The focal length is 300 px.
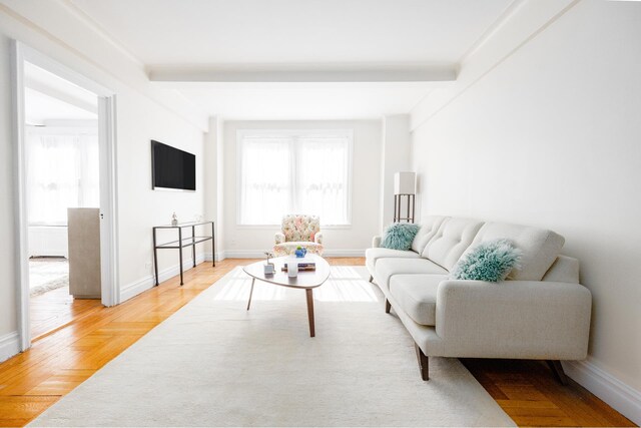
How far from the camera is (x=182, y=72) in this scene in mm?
3555

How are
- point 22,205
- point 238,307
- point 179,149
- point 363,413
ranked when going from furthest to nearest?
point 179,149 → point 238,307 → point 22,205 → point 363,413

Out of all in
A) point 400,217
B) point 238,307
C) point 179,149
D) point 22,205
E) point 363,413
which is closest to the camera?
point 363,413

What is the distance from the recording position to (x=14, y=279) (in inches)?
80.7

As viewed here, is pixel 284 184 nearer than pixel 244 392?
No

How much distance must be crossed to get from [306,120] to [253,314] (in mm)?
3862

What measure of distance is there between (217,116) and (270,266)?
3.66 m

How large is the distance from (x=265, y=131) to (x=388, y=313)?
4.08m

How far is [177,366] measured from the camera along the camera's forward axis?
6.24 ft

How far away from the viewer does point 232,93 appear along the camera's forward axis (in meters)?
4.18

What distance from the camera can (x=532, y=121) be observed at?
7.29 feet

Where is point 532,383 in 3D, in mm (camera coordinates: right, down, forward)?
(1251, 1000, 1760)

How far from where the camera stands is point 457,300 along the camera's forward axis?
65.1 inches

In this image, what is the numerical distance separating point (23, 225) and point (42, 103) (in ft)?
12.8

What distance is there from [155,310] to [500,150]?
3.54 metres

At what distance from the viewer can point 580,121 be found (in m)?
1.80

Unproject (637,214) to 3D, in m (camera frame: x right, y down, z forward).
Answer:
(1.56, 0.00, 1.47)

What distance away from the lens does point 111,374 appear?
5.93 ft

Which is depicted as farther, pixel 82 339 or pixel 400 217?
pixel 400 217

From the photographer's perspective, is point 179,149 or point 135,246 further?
point 179,149

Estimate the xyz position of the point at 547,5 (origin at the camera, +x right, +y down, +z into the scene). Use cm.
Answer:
(154, -142, 203)

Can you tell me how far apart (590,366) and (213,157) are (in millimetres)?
5271

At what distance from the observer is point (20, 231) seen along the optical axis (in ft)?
6.76
